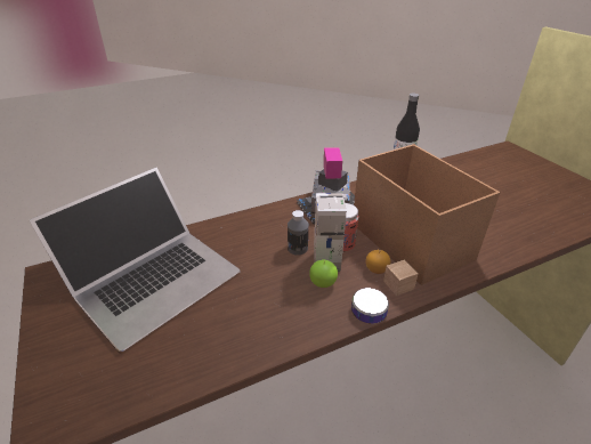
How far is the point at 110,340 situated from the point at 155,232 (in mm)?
335

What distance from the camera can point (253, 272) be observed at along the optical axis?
1090 millimetres

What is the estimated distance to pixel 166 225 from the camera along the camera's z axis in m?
1.158

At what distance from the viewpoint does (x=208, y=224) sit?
1.256 meters

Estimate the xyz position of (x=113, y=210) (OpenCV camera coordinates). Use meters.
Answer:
(-0.484, -0.030, 1.071)

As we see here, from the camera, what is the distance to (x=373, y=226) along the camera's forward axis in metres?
1.168

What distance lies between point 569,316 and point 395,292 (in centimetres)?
111.7

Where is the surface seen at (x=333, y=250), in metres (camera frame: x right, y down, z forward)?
(0.097, 0.072, 1.050)

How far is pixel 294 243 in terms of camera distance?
1.122m

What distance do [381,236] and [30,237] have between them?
2280 mm

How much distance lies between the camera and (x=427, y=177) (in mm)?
1200

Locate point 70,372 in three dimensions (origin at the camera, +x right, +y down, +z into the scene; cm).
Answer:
(-46.8, 31.3, 84.5)

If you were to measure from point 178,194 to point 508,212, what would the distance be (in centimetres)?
215.8

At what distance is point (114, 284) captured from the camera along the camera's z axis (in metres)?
1.029

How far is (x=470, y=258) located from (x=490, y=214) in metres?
0.142

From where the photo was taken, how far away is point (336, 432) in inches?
61.66

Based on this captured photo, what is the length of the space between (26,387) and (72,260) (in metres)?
0.299

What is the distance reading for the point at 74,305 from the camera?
0.990 m
